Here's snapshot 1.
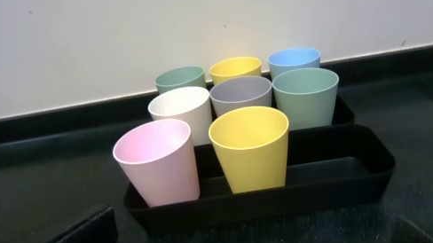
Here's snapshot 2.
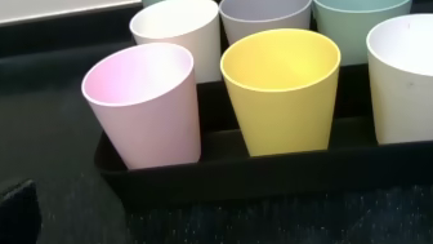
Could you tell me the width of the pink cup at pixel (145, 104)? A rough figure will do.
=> 3in.
